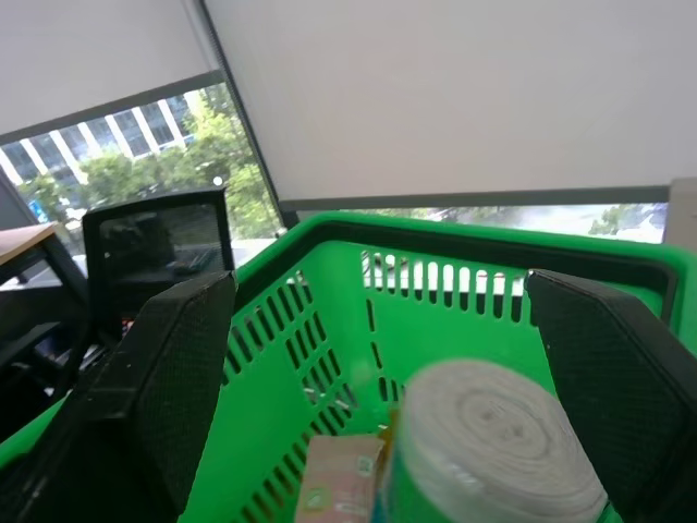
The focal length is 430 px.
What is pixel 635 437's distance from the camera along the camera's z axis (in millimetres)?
66

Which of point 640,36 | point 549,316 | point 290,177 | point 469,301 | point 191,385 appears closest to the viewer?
point 191,385

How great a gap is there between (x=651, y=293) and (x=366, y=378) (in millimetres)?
248

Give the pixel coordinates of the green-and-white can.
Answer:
[490, 451]

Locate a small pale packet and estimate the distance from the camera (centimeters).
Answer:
[331,485], 32.3 centimeters

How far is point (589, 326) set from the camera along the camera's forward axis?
0.257 feet

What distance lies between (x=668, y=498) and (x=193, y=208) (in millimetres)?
1009

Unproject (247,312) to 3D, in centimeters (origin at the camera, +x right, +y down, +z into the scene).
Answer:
(-7.8, 3.8, 33.3)

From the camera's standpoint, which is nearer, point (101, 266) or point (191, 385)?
point (191, 385)

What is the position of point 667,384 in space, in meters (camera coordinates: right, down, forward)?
(0.045, 0.017, 0.060)

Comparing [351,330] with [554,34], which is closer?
[351,330]

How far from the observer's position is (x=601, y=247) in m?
0.249

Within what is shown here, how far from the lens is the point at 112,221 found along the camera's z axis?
104.8 centimetres

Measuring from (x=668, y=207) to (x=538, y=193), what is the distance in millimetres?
177

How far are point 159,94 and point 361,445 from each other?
0.970 meters

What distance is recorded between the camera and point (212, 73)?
0.931 meters

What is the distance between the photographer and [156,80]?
99.4cm

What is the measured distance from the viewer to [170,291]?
8.6 centimetres

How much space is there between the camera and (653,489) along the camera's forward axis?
6.3cm
